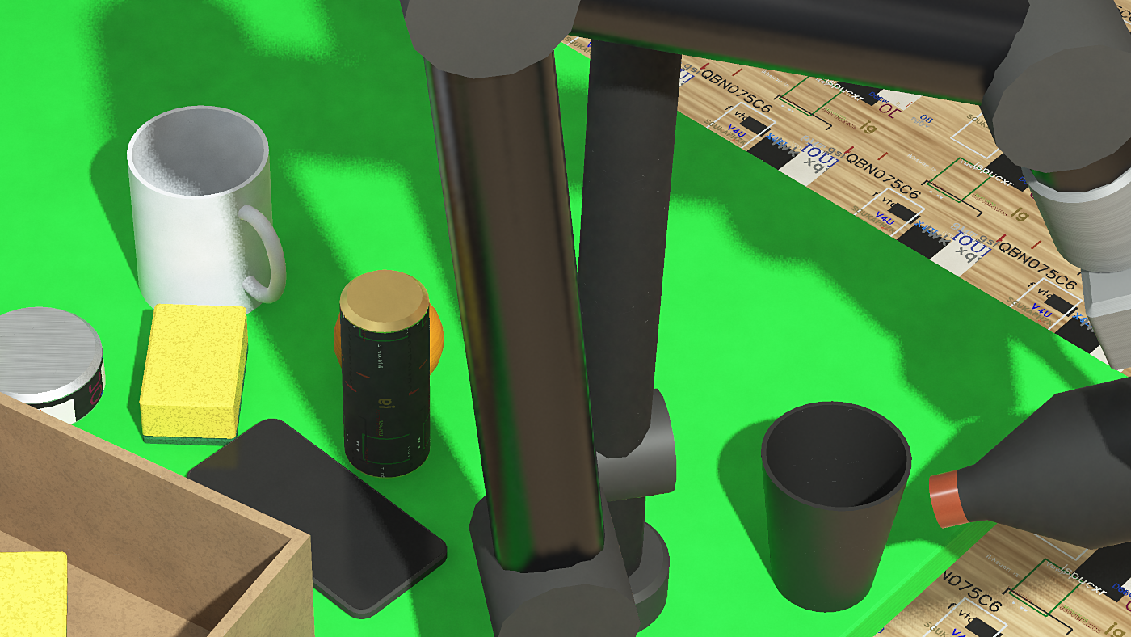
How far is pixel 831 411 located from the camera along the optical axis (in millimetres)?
1946

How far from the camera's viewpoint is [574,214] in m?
2.21

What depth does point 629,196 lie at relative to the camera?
1699 millimetres

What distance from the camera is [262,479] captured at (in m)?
2.02

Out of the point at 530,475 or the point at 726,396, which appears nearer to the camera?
the point at 530,475

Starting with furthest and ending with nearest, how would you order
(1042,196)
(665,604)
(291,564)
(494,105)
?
(665,604)
(291,564)
(1042,196)
(494,105)

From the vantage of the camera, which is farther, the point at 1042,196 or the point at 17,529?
the point at 17,529

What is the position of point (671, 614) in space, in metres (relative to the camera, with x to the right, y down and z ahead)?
(0.063, 0.176, 1.960)

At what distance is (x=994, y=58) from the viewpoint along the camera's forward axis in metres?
1.52

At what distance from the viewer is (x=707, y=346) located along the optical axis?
83.55 inches

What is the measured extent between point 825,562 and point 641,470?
138 millimetres

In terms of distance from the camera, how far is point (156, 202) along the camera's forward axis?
2060 mm

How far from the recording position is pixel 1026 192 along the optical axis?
337.7 centimetres

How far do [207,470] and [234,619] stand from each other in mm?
244

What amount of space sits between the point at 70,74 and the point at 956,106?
1396 mm

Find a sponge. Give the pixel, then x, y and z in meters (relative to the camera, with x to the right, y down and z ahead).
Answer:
(194, 374), at (-0.229, 0.035, 2.040)

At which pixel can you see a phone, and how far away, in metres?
[330,508], 2.002 metres

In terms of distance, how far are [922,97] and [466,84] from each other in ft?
6.71

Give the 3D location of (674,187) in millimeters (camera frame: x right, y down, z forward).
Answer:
(74, -89, 2231)
